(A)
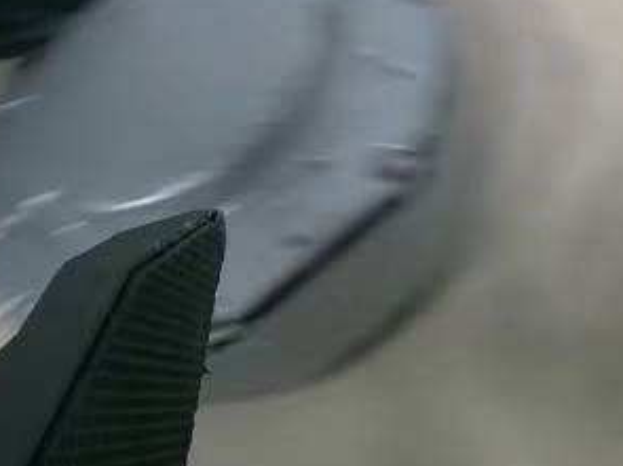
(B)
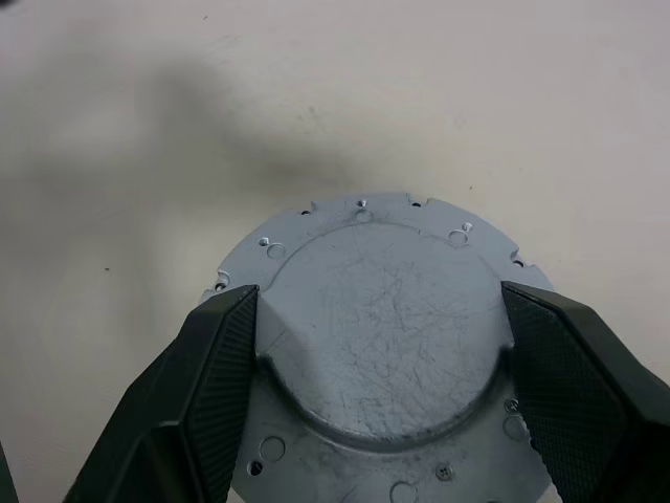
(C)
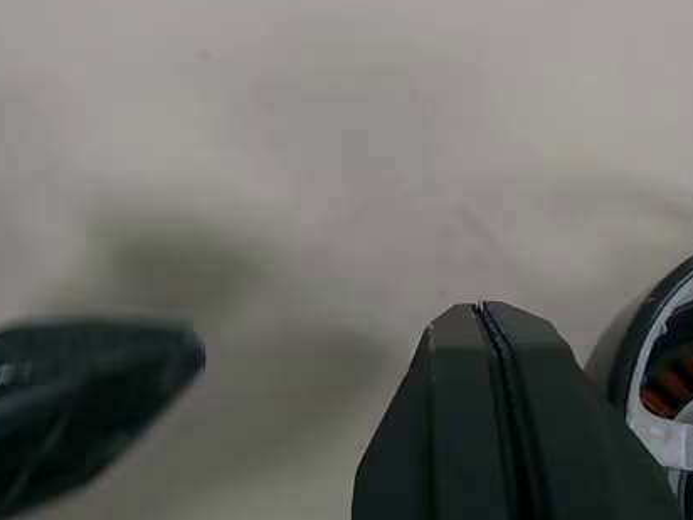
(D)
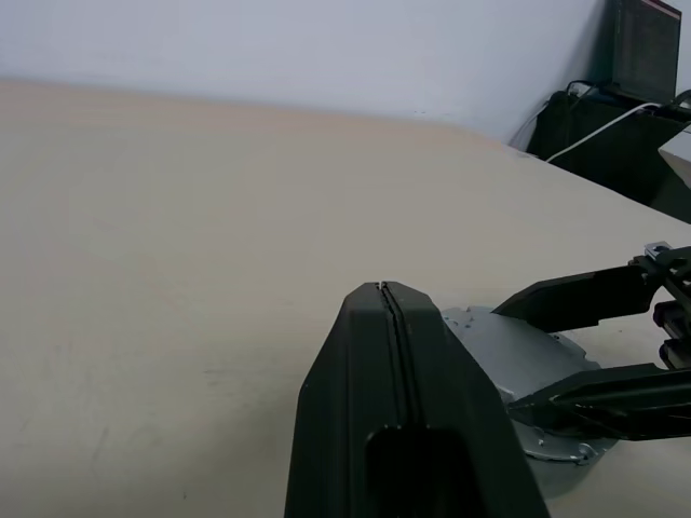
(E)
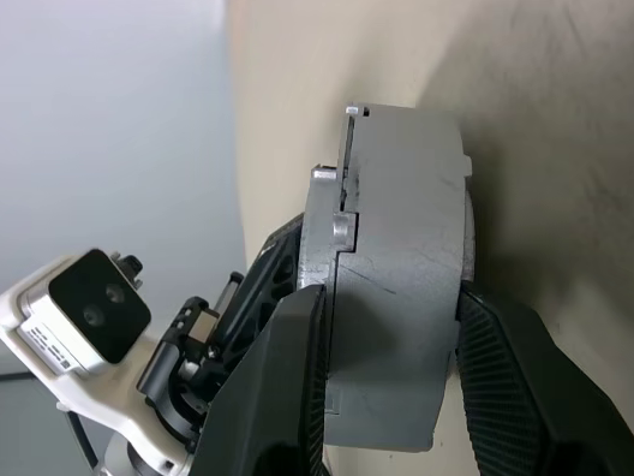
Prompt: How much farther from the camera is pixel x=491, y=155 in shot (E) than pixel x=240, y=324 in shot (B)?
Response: 1.5 inches

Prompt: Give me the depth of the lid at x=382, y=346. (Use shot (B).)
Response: 3.6 inches

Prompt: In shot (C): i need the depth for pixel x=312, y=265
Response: 7.3 inches

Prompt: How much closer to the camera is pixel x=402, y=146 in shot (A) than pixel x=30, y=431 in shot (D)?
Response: 1.2 inches

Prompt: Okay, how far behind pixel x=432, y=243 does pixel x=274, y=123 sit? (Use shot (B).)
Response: 2.9 inches

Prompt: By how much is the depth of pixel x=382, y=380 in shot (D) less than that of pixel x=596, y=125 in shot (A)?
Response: 3.2 inches

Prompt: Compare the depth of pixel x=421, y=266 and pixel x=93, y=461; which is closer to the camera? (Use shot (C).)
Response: pixel x=93, y=461

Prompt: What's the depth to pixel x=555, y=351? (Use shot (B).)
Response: 2.8 inches

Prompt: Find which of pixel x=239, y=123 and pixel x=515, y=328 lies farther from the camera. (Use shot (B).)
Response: pixel x=239, y=123

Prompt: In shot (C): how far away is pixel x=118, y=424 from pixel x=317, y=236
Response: 3.5 inches

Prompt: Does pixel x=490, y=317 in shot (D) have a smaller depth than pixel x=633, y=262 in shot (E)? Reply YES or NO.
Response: NO

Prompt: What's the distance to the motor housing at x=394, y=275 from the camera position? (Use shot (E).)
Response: 3.6 inches

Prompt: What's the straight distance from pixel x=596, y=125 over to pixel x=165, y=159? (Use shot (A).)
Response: 3.0 inches

